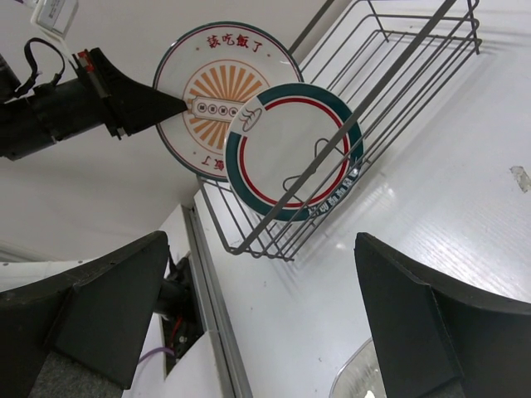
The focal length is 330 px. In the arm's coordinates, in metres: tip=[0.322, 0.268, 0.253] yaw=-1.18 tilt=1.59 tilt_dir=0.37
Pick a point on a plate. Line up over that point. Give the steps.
Plate: pixel (221, 62)
Spot straight below the gripper: (451, 352)
Error right in the picture ≈ -0.090 m
Error up in the picture ≈ 0.312 m
Picture right, in the arm's axes = (cos(yaw), sin(yaw)) = (cos(-1.18), sin(-1.18)) = (0.381, -0.925)
Picture up, in the arm's axes = (-sin(yaw), cos(yaw)) = (0.925, 0.381)
Move = error right · picture right + error up · picture up = -0.090 · (0.381, -0.925) + 0.312 · (0.925, 0.381) = (0.254, 0.202) m
New position = tip + move = (0.322, 0.268) + (0.254, 0.202) = (0.576, 0.470) m
Length of the move = √(0.254² + 0.202²) = 0.325 m
Already lined up (within 0.02 m)? 0.325 ≥ 0.02, so no
